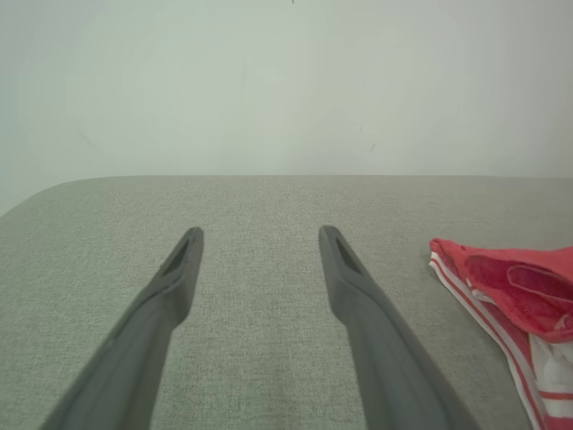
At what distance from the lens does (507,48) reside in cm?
57.1

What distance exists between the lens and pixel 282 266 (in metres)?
0.26

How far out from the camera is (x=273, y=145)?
0.60 meters

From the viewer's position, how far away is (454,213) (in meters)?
0.36

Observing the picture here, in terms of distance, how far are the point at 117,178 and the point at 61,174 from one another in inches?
9.87

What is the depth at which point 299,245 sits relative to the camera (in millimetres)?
285

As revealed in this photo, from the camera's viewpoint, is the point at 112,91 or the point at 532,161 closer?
the point at 112,91

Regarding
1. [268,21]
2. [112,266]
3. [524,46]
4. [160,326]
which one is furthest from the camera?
[524,46]

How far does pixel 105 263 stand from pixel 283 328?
0.17 metres

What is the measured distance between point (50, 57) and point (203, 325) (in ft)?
1.90

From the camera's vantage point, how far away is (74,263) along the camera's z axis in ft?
0.82

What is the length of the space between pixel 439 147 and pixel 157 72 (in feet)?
1.92

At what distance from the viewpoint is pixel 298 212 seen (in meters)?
0.34

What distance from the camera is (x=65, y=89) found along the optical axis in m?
0.50

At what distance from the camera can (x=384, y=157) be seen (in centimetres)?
64.7

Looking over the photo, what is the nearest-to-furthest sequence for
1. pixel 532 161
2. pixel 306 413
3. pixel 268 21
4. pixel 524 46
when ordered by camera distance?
pixel 306 413 < pixel 268 21 < pixel 524 46 < pixel 532 161

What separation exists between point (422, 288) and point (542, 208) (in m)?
0.27

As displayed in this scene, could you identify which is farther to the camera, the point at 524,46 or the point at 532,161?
the point at 532,161

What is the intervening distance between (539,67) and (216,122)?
0.64 m

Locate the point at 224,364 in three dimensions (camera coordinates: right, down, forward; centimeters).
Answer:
(-4.0, 9.8, 18.2)

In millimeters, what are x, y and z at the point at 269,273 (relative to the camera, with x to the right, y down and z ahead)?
(-15, 51, 249)

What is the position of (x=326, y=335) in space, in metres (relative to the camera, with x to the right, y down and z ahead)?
(0.029, 0.086, 0.206)

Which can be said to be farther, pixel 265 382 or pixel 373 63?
pixel 373 63
